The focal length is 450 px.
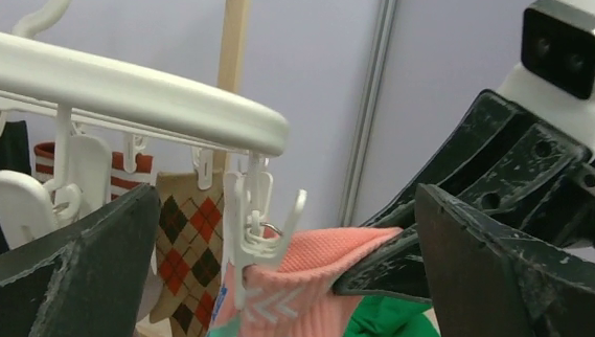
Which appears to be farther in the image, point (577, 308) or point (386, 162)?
point (386, 162)

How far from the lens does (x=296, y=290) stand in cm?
17.9

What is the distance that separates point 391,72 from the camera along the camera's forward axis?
39.47 inches

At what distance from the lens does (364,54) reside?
3.263 ft

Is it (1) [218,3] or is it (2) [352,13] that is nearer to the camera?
(1) [218,3]

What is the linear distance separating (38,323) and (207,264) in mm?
372

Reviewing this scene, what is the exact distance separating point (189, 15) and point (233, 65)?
220 millimetres

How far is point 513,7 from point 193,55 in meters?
0.582

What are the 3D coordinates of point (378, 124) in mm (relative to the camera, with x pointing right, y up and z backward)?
(186, 104, -1051)

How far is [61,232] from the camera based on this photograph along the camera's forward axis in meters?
0.101

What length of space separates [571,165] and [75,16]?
0.570m

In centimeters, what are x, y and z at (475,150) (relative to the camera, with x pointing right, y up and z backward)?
(8.5, 0.9, -21.8)

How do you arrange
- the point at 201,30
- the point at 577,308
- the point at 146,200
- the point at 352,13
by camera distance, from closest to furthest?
1. the point at 577,308
2. the point at 146,200
3. the point at 201,30
4. the point at 352,13

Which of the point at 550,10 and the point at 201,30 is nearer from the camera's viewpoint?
the point at 550,10

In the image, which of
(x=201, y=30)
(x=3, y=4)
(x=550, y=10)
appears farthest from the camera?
(x=201, y=30)

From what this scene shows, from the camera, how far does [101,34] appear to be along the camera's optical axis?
1.917 ft

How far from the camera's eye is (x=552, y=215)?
0.217 m

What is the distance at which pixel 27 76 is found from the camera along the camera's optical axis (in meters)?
0.161

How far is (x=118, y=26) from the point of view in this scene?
597 mm

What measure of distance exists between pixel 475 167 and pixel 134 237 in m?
0.162

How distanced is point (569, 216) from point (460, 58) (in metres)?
0.748

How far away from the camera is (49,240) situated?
97 millimetres

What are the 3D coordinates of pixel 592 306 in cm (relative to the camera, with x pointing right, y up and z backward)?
(4.2, -1.9, -6.6)
